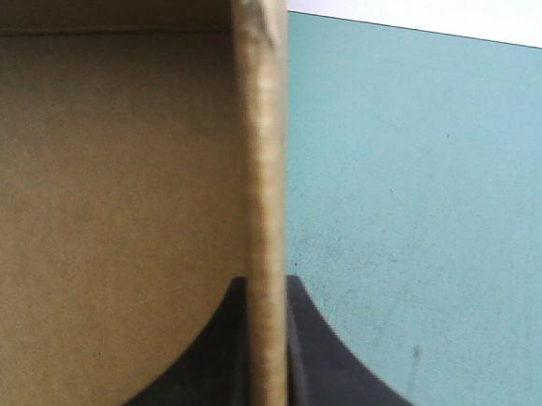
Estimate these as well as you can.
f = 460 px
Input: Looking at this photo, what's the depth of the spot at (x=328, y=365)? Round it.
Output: I'd say 8 centimetres.
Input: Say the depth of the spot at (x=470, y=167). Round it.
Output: Looks like 46 centimetres.
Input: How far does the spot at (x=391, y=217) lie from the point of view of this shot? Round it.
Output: I'd estimate 44 centimetres.
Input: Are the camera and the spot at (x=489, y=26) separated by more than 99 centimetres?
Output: No
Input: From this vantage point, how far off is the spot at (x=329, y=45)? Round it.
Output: Its depth is about 54 centimetres.
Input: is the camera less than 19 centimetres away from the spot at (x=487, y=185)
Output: No
